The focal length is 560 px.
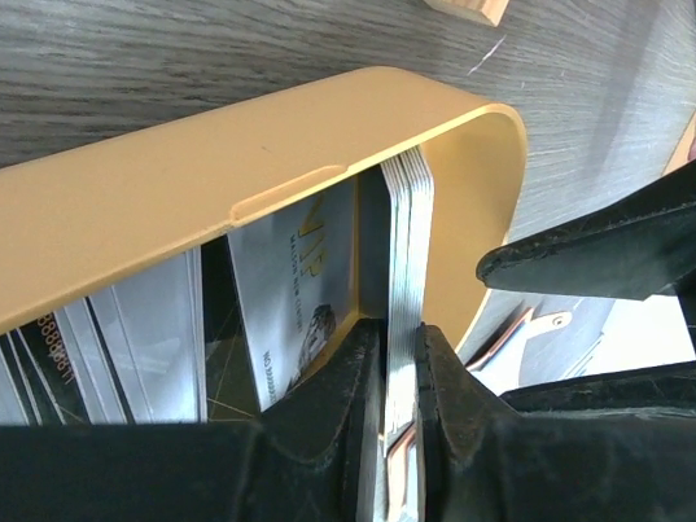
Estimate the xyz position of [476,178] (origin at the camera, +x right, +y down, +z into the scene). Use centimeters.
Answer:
(4.0, -2.6, 17.1)

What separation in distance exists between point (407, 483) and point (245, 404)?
0.856 ft

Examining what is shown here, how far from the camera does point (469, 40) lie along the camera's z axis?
0.633 ft

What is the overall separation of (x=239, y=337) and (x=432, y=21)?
112mm

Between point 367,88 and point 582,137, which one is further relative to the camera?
point 582,137

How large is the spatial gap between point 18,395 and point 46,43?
0.059 m

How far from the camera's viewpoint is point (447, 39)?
7.18 inches

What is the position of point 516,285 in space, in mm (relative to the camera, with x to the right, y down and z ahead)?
(52, 8, 168)

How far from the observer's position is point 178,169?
3.80 inches

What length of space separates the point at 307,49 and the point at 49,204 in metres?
0.078

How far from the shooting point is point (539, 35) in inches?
9.09

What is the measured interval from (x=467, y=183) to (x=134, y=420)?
11.4 cm

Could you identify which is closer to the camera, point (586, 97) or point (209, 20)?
point (209, 20)

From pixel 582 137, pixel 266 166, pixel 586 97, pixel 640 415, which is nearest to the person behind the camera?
pixel 266 166

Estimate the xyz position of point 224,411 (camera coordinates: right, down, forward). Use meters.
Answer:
(-0.031, 0.039, 0.147)

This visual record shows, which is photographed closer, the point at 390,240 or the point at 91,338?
the point at 91,338

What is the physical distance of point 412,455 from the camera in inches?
13.89

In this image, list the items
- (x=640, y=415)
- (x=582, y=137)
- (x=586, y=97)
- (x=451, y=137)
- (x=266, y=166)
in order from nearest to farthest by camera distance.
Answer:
(x=266, y=166) → (x=640, y=415) → (x=451, y=137) → (x=586, y=97) → (x=582, y=137)

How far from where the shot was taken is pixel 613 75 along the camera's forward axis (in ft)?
1.070

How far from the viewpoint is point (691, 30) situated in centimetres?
41.8

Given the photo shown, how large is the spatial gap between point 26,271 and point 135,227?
0.014 metres

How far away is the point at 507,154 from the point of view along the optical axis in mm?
157

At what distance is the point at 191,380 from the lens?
13.1cm
